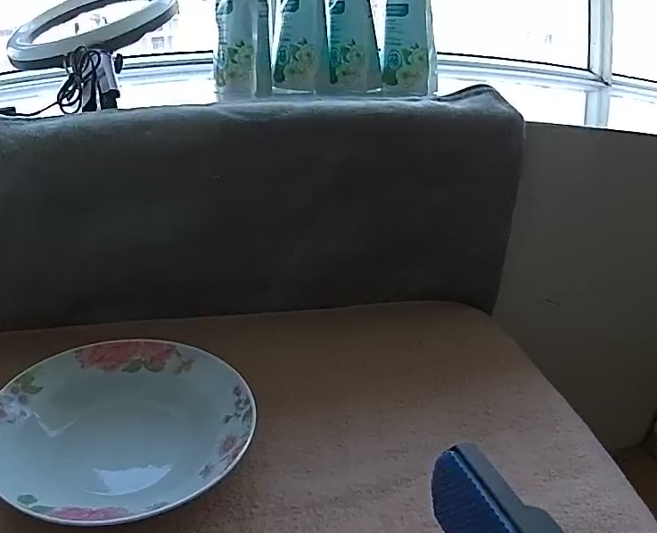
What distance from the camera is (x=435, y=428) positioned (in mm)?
364

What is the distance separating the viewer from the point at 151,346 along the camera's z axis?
39.0 centimetres

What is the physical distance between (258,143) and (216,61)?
218 millimetres

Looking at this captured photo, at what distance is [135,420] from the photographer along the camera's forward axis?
34.6 centimetres

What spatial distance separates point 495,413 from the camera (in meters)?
0.38

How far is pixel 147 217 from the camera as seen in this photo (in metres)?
0.41

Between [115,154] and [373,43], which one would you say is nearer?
[115,154]

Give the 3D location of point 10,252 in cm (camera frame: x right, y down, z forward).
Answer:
(-24.7, -1.3, 37.9)

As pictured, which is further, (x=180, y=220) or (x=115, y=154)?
(x=180, y=220)

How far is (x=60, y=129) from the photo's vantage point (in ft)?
1.23

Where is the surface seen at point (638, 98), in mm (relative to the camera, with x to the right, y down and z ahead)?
(878, -452, 1292)

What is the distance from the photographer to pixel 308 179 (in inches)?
16.96

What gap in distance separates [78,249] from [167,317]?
0.325ft

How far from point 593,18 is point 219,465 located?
144.4 cm

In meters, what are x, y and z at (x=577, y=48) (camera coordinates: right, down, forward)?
(0.689, -0.566, 1.279)

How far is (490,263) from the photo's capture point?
500mm

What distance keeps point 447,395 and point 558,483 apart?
11.3 cm

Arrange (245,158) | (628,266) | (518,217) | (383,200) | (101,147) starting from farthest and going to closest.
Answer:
(628,266) > (518,217) > (383,200) > (245,158) > (101,147)

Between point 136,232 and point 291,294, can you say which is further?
point 291,294

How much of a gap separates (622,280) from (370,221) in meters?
0.33

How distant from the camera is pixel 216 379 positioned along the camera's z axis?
365 millimetres

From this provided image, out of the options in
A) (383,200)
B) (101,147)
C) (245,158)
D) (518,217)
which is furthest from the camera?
(518,217)

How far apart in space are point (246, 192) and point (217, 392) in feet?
0.52
